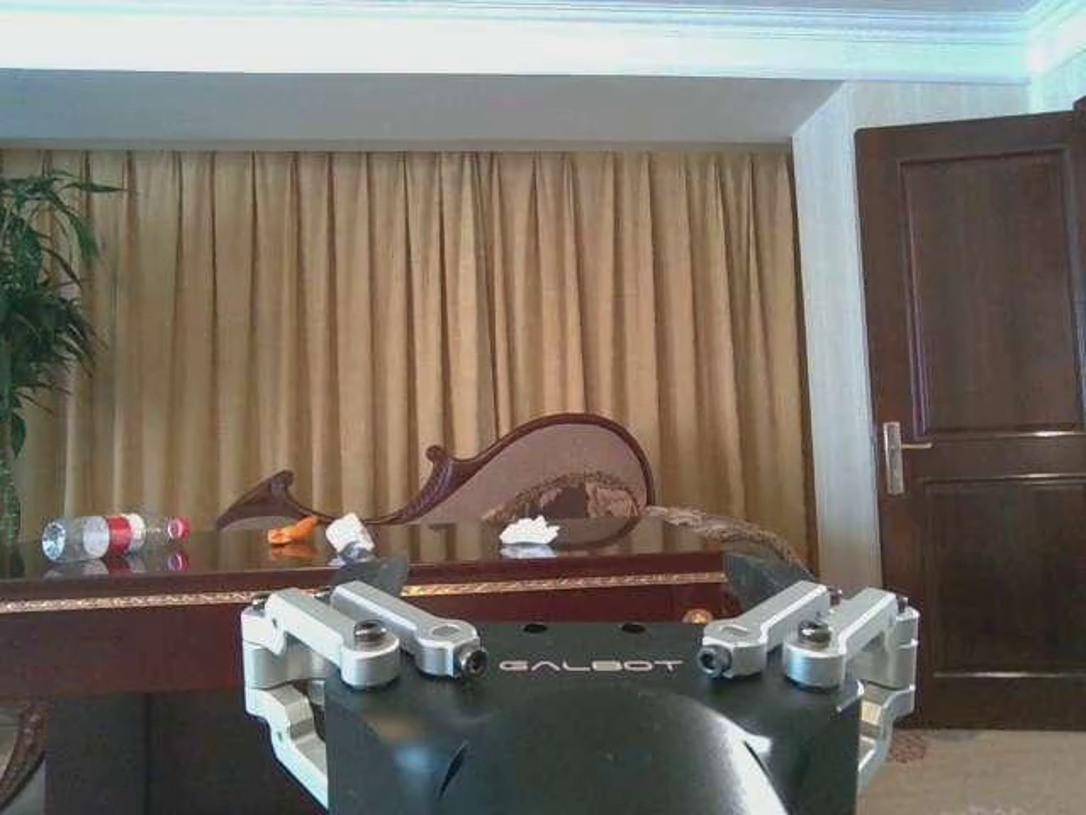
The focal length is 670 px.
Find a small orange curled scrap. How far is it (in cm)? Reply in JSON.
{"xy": [296, 533], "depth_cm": 109.9}
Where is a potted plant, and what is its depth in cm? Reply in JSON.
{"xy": [36, 313], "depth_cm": 227.2}
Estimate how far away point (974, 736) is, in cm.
205.6
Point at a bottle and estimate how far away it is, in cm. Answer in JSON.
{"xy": [70, 539], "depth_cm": 92.5}
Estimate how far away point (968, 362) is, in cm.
217.3
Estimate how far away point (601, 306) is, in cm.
313.1
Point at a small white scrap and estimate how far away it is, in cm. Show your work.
Position in the image: (530, 530)
Endpoints: (503, 530), (559, 530)
Size in the image = 559 − 503 = 56 px
Real size ≈ 8.4 cm
Depth = focal length × real size ÷ size in the image = 670 × 8.4 ÷ 56 = 100.5 cm
